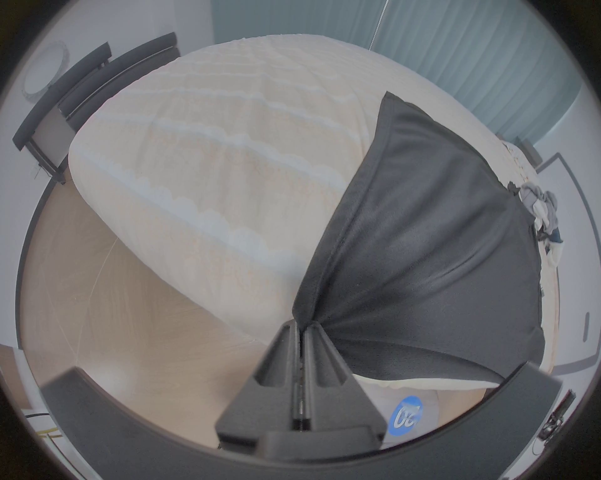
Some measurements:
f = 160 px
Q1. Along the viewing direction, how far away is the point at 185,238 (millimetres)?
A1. ~95 millimetres

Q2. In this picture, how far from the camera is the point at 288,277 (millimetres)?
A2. ~97 millimetres

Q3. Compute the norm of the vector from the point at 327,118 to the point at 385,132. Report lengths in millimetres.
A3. ~68 millimetres

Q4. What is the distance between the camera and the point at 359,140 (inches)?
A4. ~5.8 inches

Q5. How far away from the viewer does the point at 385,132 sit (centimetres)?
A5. ~15.2 centimetres

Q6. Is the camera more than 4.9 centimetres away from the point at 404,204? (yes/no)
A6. yes

